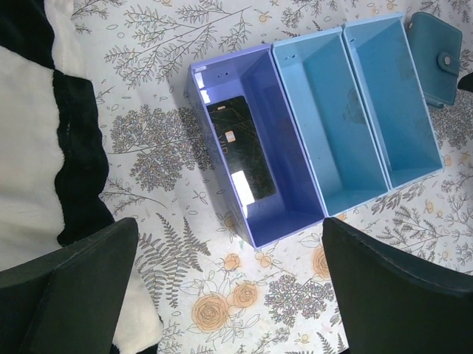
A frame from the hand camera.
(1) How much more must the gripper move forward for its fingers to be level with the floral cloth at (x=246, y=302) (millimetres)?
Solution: 40 mm
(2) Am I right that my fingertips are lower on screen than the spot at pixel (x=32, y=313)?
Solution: No
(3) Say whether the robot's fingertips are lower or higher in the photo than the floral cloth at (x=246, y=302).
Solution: Higher
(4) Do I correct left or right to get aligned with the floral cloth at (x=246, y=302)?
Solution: Right
